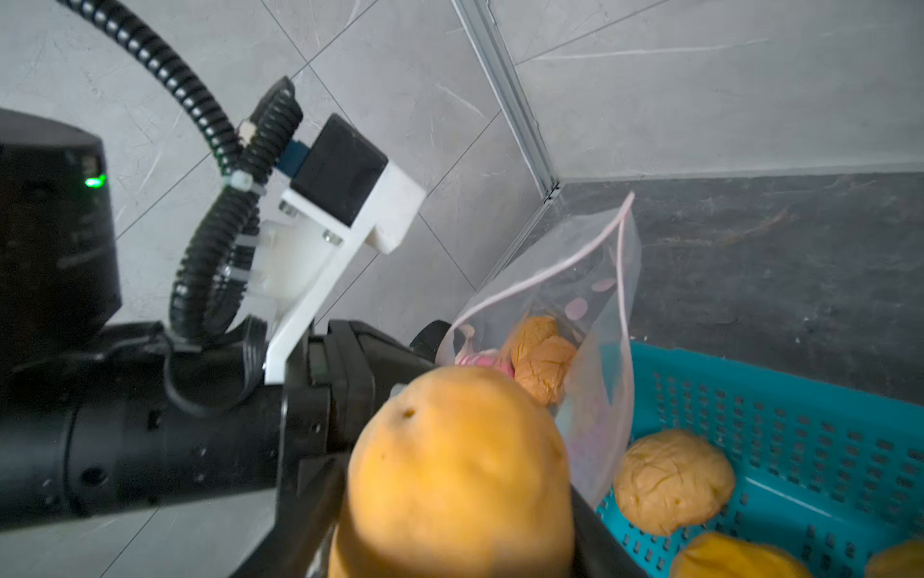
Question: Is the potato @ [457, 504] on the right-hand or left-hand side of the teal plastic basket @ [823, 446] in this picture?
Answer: left

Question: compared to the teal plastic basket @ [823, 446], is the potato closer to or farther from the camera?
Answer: closer

